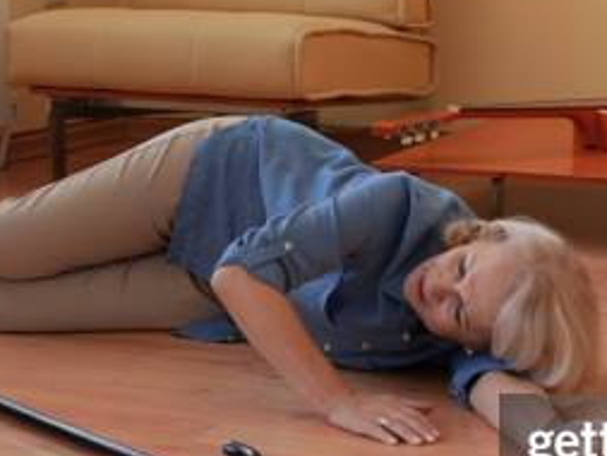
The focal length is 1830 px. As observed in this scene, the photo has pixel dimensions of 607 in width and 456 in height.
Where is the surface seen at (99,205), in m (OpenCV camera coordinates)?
(-0.32, -0.04, 2.90)

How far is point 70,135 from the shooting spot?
5323 millimetres

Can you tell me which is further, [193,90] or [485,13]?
[485,13]

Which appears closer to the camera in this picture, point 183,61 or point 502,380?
point 502,380

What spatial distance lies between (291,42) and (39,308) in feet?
4.37

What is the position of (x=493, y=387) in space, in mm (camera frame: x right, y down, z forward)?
(256, 216, 2468)

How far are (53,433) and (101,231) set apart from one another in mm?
504

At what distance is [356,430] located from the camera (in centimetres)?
249

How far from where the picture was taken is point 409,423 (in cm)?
248

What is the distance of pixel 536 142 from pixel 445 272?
5.84 feet

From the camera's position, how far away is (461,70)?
517cm

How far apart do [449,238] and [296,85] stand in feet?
5.70

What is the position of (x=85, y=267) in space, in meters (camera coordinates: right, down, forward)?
(-0.36, 0.07, 3.06)

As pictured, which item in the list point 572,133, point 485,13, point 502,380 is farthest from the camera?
point 485,13

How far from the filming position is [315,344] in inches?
106

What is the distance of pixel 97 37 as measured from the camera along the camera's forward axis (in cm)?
439

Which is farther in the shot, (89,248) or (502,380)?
(89,248)

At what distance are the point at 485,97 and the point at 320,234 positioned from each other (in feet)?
8.98

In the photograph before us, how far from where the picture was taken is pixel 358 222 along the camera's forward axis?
8.19 feet

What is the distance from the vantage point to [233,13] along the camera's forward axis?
4.72 metres

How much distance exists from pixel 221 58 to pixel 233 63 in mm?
33

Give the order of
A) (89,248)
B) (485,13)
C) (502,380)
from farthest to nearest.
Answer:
(485,13)
(89,248)
(502,380)

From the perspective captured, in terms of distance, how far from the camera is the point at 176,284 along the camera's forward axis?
3041 millimetres
